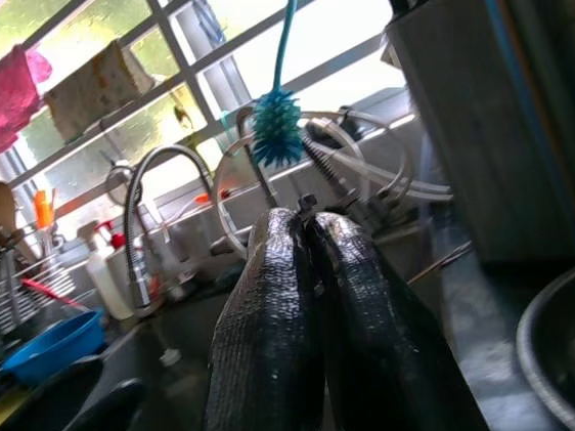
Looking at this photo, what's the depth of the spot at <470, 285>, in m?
Its depth is about 0.353 m.

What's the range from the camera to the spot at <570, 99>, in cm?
It's about 29.2 cm away.

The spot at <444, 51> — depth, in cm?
About 30.1 cm from the camera.

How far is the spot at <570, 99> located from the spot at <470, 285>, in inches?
Around 6.3 in.

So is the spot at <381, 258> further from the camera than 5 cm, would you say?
yep

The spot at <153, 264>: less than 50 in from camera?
yep

